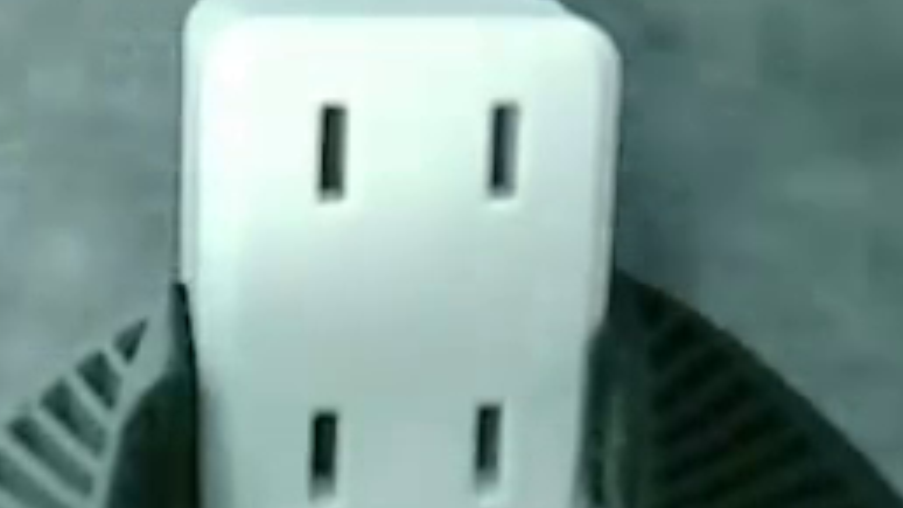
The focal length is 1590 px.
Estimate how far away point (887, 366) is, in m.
0.150
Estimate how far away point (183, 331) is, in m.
0.118
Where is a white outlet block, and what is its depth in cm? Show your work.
Pixel: (397, 271)
Edges: (195, 328), (597, 336)
Size in pixels = √((597 − 195)² + (336 − 328)²) = 402 px
Physical size ≈ 2.9 cm
Depth = focal length × physical size / size in pixels = 1590 × 2.9 / 402 = 11.5 cm
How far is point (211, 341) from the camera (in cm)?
11.4
